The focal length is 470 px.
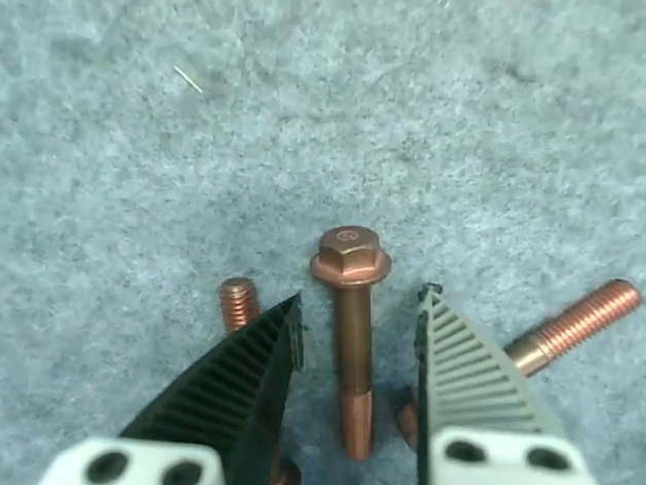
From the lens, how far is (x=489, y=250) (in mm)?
128

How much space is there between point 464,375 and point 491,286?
0.047 m

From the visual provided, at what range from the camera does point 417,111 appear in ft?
0.381

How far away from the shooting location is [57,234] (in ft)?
0.408

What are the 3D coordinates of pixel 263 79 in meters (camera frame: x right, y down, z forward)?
(-0.015, -0.040, 0.113)

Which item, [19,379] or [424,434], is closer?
[424,434]

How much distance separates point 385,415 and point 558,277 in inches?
2.58

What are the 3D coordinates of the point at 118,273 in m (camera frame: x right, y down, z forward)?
(-0.056, 0.009, 0.128)

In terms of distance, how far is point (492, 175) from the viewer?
12.2cm

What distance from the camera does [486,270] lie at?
130 millimetres

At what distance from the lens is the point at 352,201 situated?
0.404 ft

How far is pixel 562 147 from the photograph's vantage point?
0.393ft

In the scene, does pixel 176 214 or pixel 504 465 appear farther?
pixel 176 214

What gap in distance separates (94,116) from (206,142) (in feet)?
0.091

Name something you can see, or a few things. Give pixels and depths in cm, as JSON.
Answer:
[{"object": "copper bolt", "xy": [350, 325], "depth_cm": 12.3}]

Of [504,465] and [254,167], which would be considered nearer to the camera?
[504,465]

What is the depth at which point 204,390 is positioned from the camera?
96 mm

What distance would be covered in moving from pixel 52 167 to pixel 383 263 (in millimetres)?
88
